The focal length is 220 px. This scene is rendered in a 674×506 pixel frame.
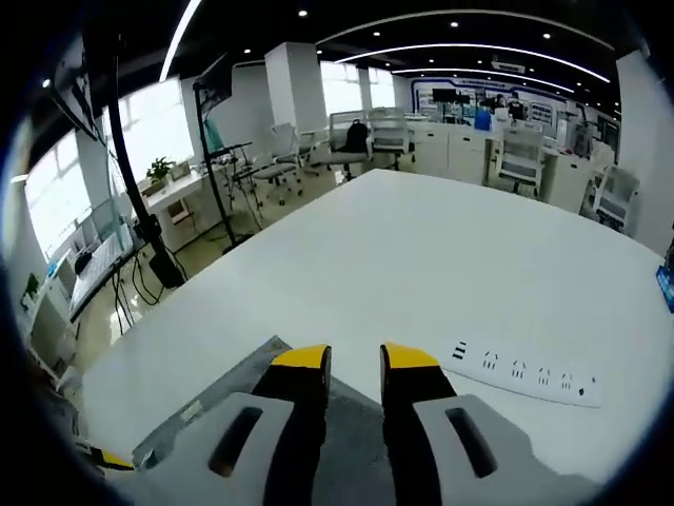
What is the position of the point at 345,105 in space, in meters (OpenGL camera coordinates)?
(-0.066, 3.562, -4.833)

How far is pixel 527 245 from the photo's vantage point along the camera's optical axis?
36.0 cm

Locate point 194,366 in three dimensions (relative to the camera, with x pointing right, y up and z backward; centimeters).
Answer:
(-22.3, -17.2, -23.2)

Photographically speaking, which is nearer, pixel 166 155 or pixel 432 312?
pixel 432 312

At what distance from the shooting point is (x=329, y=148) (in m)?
2.518

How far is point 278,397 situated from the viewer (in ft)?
0.210

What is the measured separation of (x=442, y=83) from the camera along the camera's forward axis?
4866 millimetres

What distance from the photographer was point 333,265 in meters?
0.392

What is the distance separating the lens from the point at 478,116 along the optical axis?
2.195 m

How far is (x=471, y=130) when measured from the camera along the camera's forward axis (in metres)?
2.112

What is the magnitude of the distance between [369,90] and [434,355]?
6.659 m

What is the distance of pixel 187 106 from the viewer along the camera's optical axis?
8.802ft

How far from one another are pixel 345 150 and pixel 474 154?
4.583 ft

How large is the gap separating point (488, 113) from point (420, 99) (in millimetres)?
4475

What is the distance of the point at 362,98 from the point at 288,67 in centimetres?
282.9

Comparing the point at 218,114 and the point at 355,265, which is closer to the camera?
the point at 355,265

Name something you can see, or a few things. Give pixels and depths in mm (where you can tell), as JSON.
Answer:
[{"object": "white power strip", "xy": [527, 371]}, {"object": "table", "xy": [421, 264], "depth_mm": 364}]

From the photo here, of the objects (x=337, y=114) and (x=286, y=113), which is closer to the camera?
(x=337, y=114)
